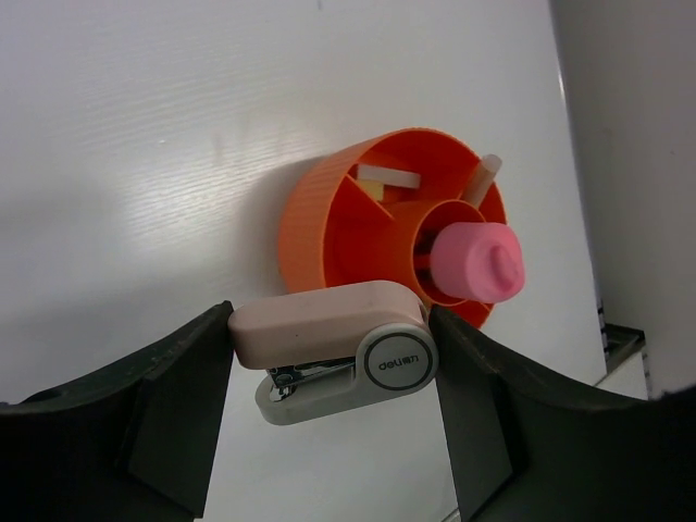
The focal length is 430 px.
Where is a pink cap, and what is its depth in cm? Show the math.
Pixel: (476, 265)
Endpoints: (431, 262), (522, 262)
Apparent span = 522 − 431 = 91 px
Real span ≈ 4.5 cm
Distance from the camera = focal length × real span ÷ apparent span = 430 × 4.5 ÷ 91 = 21.3 cm
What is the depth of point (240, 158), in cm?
29.5
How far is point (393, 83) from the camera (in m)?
0.352
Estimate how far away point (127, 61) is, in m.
0.256
